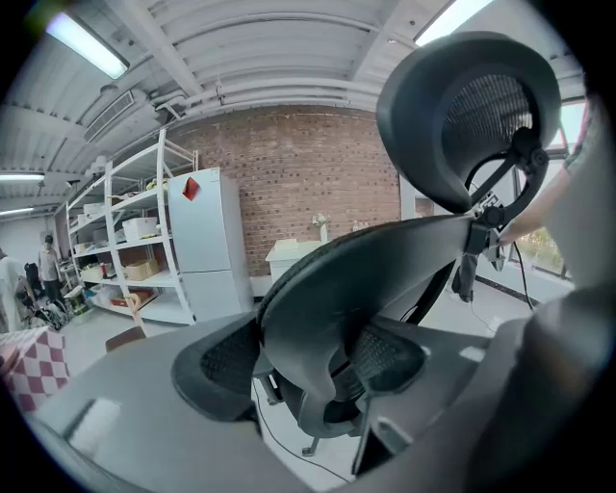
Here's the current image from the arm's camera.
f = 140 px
How much more distant from the viewpoint is pixel (325, 142) than pixel (393, 246)? Round it.
Answer:
1.5 m
What is the distance between the camera and pixel (185, 277)? Round it.
Answer:
1.1 m
In terms of distance to the camera, which is greater: pixel (180, 167) or pixel (311, 324)?
Answer:
Pixel (180, 167)
What's the depth to pixel (273, 118)? Round it.
Answer:
1.5 m
Is pixel (244, 271) in excess of 2 m from the lens?
Answer:
No
